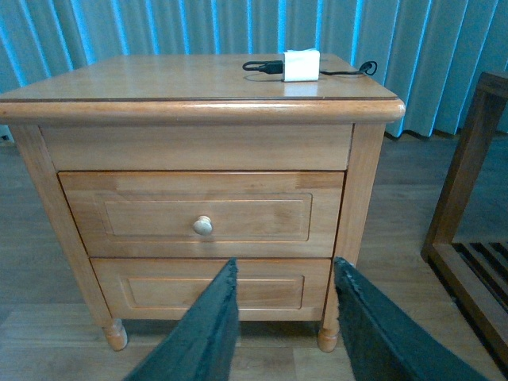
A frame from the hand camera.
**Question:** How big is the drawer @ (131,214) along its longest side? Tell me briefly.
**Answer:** I make the drawer @ (131,214) about 14.7 in.

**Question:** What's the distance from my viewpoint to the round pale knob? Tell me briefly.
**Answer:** 16.9 in or so.

